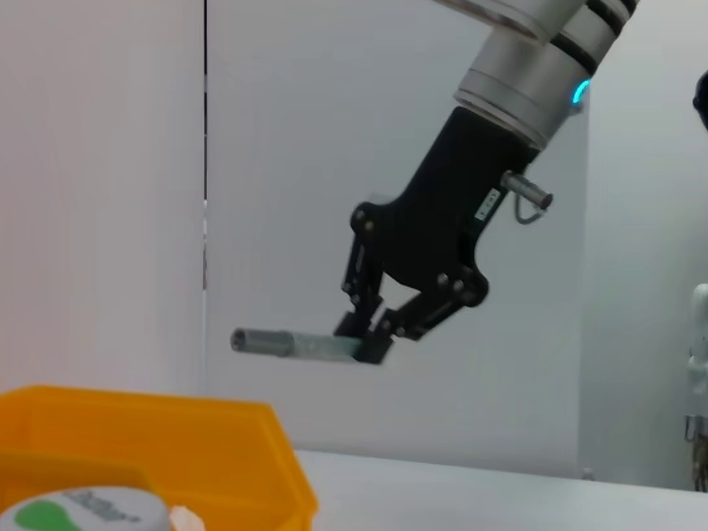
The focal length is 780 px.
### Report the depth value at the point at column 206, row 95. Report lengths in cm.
Around 84.5 centimetres

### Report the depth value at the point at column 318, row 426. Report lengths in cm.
Around 82.0 centimetres

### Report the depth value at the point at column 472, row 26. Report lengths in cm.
Around 76.9 centimetres

